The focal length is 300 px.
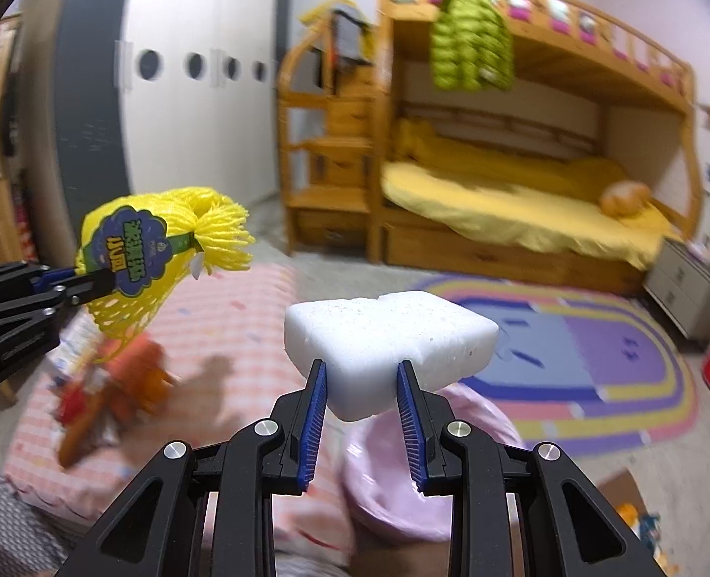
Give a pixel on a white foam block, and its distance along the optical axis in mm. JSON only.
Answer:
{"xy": [388, 340], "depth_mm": 125}

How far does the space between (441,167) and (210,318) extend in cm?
192.3

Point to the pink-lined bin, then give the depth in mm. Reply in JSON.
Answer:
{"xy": [392, 484], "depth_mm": 485}

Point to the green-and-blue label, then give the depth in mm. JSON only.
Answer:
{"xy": [132, 250], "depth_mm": 158}

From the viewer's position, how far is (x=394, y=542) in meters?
0.316

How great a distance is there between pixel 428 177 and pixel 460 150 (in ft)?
2.837

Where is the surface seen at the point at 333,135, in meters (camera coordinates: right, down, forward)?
(-0.145, -1.018, 1.844)

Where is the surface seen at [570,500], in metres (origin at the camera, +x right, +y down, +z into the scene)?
(0.050, 0.049, 0.044)

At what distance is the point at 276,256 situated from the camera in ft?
5.138

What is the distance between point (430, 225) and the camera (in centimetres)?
129.8

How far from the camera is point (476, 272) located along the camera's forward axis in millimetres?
1353

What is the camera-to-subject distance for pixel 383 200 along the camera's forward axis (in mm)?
1309

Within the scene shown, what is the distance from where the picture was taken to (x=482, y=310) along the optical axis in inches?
45.03

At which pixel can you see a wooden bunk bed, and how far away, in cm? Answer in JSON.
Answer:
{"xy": [504, 207], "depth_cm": 121.0}

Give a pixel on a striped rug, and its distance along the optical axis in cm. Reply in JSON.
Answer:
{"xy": [580, 356], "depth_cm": 88.8}

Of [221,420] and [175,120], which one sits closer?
[221,420]

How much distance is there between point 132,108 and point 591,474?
2146mm

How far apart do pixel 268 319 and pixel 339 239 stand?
119.2 cm

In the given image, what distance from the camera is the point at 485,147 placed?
87.73 inches

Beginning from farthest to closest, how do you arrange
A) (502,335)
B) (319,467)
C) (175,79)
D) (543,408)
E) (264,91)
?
(264,91)
(175,79)
(502,335)
(543,408)
(319,467)

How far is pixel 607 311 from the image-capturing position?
1110 millimetres
